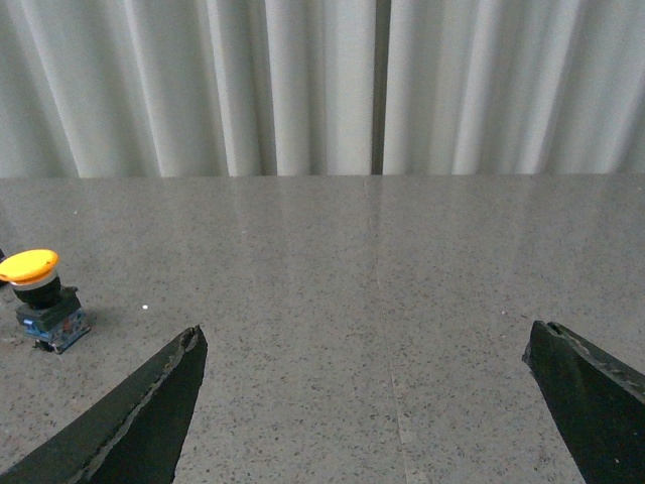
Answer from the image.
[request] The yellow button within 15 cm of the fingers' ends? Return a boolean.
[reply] False
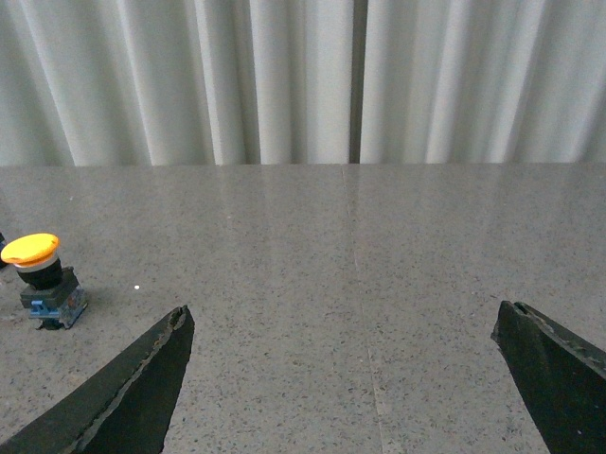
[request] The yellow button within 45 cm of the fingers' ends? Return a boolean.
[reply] True
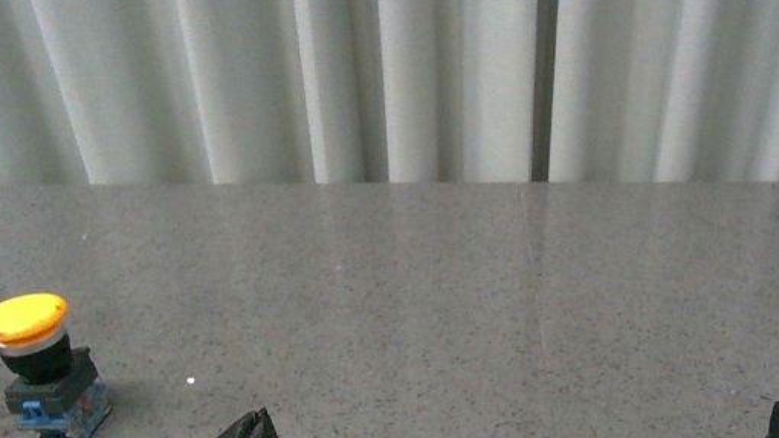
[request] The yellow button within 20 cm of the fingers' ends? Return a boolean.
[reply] False
